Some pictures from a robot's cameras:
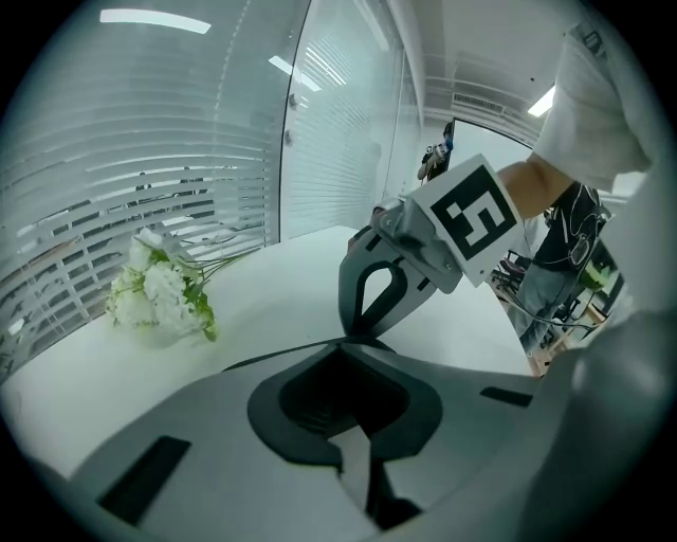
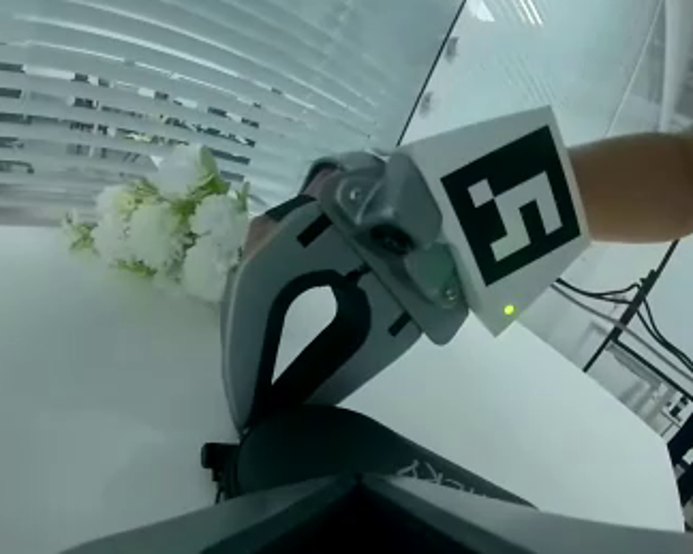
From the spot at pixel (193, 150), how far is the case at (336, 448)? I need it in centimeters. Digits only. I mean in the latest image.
24.2

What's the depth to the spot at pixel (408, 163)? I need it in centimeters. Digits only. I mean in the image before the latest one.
178.9

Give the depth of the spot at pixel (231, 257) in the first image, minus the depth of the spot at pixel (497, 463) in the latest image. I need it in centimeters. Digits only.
7.9

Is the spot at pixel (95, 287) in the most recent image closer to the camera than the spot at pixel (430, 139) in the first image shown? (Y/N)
Y

